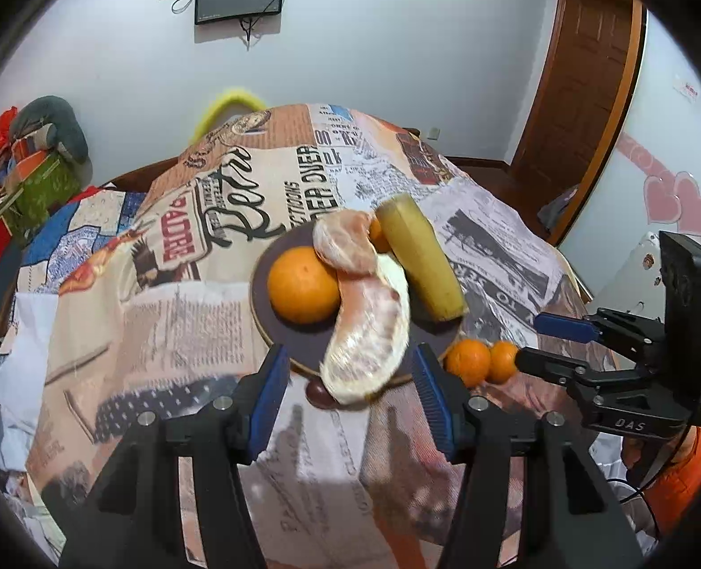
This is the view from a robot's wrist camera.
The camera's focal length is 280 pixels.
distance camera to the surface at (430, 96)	137cm
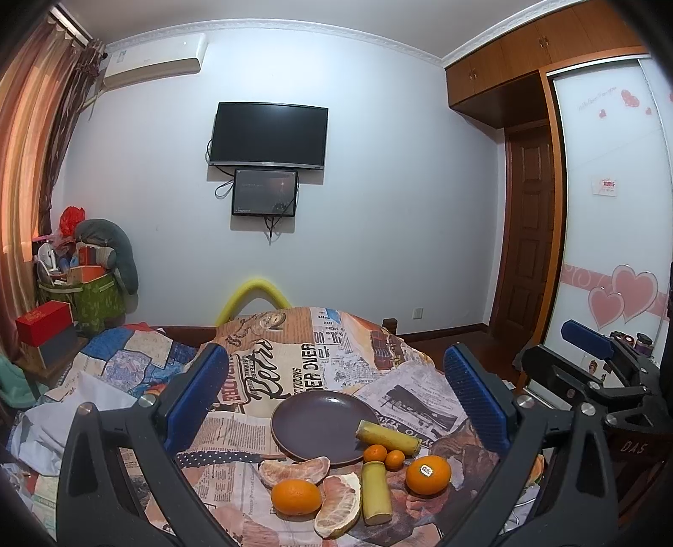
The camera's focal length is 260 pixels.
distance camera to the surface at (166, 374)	77cm
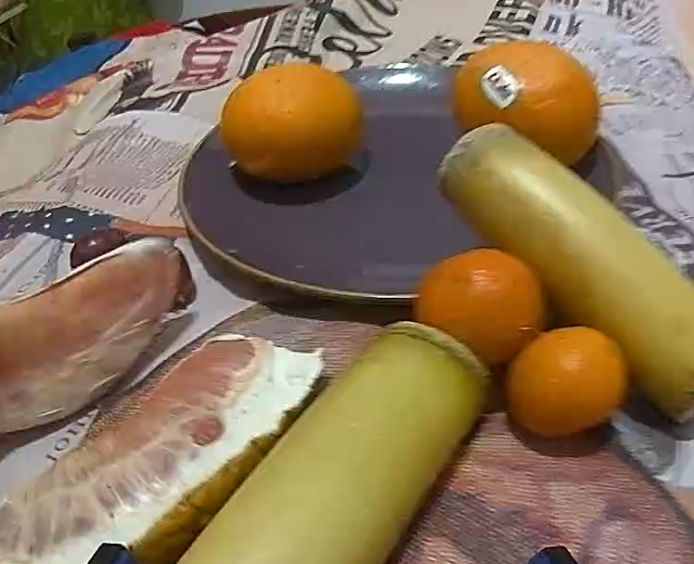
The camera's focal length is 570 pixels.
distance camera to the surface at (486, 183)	17cm
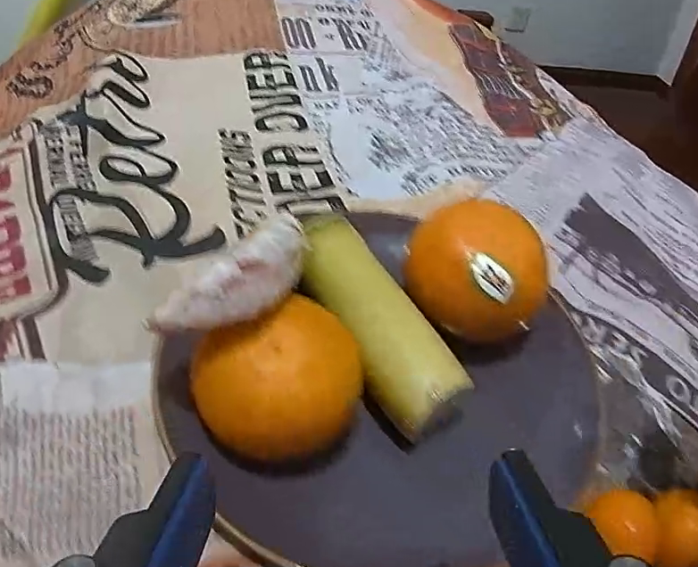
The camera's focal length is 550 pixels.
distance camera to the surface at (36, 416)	20cm
